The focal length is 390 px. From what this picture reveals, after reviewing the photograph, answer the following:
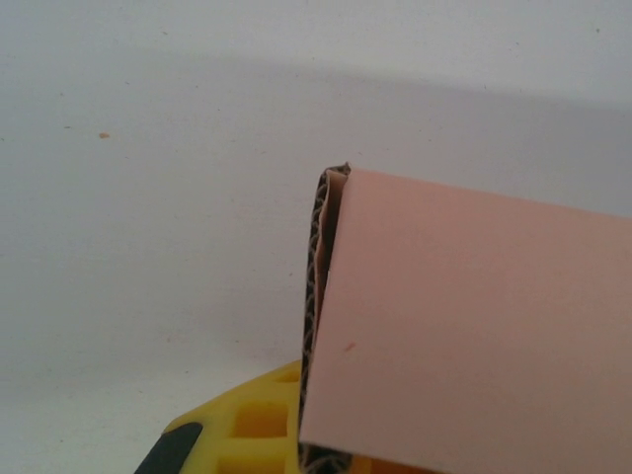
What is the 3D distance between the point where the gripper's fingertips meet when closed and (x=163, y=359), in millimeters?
67

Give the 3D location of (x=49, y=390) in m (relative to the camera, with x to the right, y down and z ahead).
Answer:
(-0.085, 0.050, 0.124)

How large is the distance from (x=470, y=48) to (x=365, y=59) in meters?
0.057

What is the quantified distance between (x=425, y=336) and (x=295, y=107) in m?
0.130

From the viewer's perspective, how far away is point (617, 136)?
0.653 ft

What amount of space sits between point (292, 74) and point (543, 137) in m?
0.126

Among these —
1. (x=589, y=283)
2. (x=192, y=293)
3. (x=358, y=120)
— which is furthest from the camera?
(x=358, y=120)

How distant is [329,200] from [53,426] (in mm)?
122

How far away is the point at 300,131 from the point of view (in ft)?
0.528

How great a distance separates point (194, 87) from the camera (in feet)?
0.509

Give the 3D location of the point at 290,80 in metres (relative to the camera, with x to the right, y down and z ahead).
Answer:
(-0.009, -0.067, 0.165)

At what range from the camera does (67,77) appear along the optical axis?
145 millimetres

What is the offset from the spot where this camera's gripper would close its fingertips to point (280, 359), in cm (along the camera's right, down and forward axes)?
(-1.4, 1.0, 4.8)

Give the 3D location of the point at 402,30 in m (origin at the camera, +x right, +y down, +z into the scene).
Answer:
(0.043, -0.098, 0.183)

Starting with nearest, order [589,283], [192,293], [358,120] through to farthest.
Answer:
1. [589,283]
2. [192,293]
3. [358,120]

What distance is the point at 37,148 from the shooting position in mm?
138

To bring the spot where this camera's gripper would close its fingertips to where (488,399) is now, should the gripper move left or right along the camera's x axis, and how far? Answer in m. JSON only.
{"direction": "right", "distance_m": 0.022}

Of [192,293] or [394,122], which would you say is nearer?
[192,293]

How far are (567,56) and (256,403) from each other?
233 millimetres

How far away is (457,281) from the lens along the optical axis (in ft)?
0.191

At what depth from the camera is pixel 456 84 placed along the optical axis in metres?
0.184

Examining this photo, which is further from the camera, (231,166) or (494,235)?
(231,166)

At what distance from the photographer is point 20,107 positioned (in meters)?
0.139

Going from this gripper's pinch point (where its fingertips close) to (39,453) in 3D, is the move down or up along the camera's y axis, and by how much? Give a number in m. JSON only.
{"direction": "down", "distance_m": 0.033}

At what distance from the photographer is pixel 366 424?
5.1cm

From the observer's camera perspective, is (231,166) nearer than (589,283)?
No

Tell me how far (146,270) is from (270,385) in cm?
8.1
